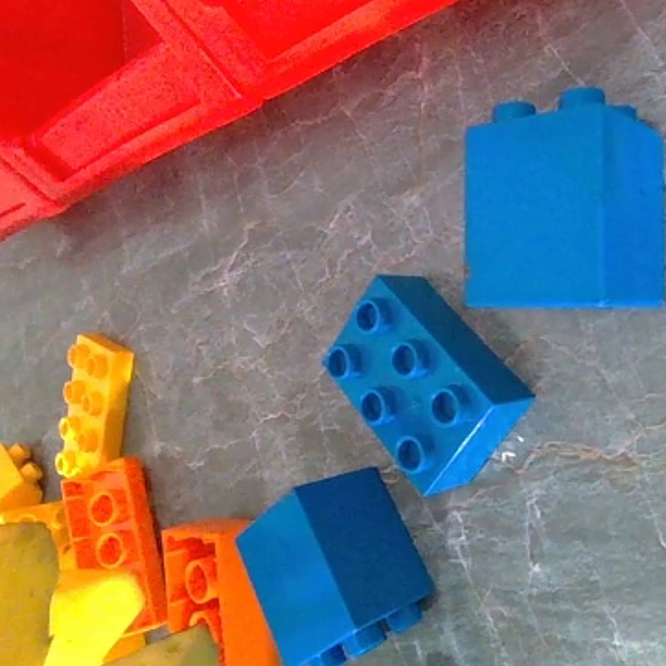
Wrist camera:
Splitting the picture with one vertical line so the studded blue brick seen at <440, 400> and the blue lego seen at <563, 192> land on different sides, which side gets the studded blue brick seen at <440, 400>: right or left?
Left.

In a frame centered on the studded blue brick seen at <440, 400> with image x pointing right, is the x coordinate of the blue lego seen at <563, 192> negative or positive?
Positive.

